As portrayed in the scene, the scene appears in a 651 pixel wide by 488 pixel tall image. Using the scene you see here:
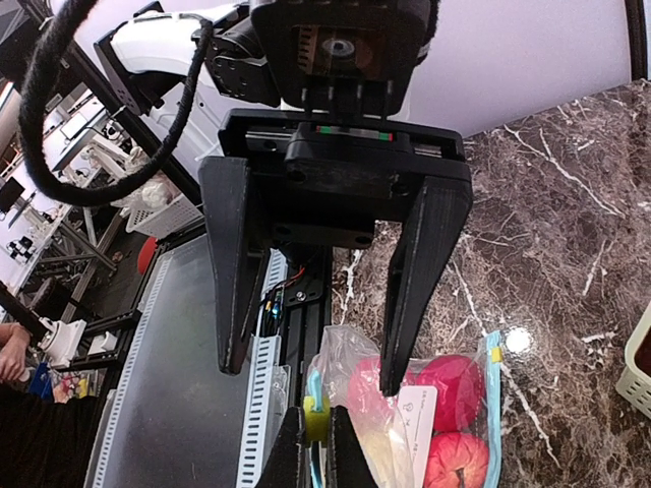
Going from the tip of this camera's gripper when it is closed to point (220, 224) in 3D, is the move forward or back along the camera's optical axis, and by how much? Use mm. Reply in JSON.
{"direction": "forward", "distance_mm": 28}

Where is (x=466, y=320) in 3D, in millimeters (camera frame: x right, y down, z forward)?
(174, 88, 371)

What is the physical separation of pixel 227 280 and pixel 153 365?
611mm

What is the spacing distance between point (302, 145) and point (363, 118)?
2.8 cm

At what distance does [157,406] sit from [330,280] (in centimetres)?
38.0

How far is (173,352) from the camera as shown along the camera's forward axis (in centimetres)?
60.1

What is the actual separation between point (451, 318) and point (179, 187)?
0.623m

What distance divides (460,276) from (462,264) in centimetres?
1.8

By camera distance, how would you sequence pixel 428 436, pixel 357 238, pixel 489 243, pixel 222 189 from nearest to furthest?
pixel 222 189 < pixel 357 238 < pixel 428 436 < pixel 489 243

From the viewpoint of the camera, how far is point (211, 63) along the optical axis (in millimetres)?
221

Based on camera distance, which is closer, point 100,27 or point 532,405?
point 532,405

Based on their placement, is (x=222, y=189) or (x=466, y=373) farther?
(x=466, y=373)

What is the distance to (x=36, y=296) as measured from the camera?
83.05 inches

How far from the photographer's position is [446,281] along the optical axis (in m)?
0.420

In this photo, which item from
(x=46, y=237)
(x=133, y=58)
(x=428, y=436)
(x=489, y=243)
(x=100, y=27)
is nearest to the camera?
(x=428, y=436)

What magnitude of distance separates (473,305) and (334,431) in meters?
0.352

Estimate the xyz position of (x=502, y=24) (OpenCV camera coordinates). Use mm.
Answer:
(320, -376, 455)

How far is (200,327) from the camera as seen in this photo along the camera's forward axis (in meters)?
0.604

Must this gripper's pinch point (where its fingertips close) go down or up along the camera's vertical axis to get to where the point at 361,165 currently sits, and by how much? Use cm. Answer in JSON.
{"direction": "up", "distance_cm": 8.1}

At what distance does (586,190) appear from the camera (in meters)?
0.377

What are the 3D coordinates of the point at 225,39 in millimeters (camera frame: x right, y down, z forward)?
(-59, -135, 196)

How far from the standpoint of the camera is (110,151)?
107.7 centimetres

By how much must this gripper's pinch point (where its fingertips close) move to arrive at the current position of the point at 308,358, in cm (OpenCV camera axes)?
(-1.0, 10.0, 35.7)

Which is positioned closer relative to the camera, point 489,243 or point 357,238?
point 357,238

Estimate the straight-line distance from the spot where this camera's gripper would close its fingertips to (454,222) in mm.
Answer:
81

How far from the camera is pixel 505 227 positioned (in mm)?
421

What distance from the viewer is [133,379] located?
611 millimetres
